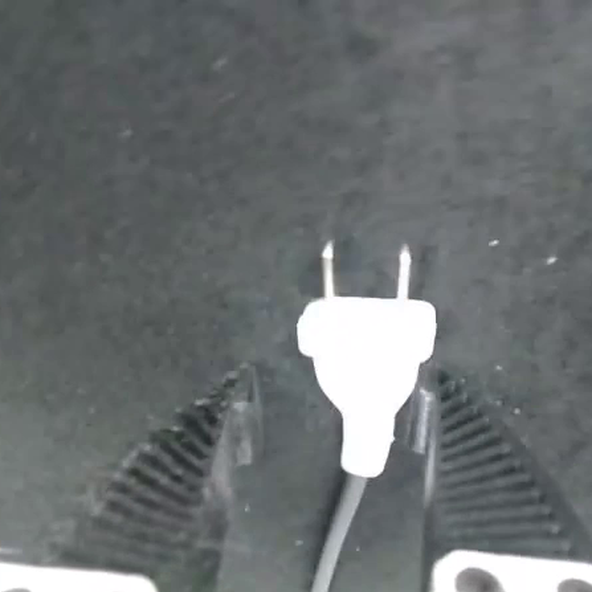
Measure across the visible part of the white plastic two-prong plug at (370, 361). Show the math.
Physical span ≈ 2.4 cm
Endpoints: (296, 335), (416, 378)
Span in the image = √((416 - 296)² + (378 - 335)²) = 127 px
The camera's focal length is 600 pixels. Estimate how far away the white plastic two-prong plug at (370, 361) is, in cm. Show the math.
Depth = focal length · physical span / span in the image = 600 · 2.4 / 127 = 11.3 cm
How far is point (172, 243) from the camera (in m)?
0.110
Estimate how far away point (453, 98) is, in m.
0.101
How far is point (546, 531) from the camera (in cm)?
8.5
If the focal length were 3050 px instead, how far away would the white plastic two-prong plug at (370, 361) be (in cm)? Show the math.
Depth = focal length · physical span / span in the image = 3050 · 2.4 / 127 = 57.6 cm
